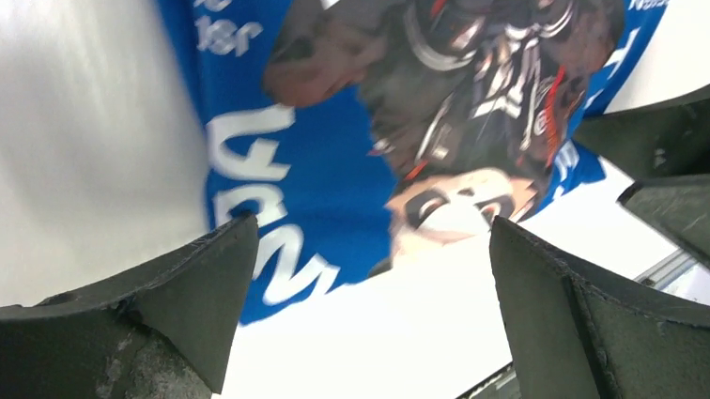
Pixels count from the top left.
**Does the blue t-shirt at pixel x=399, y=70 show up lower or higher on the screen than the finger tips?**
higher

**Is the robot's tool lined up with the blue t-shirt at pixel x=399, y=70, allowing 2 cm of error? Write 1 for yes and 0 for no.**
0

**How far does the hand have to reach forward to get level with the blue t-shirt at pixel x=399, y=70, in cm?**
roughly 4 cm

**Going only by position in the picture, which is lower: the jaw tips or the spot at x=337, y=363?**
the spot at x=337, y=363

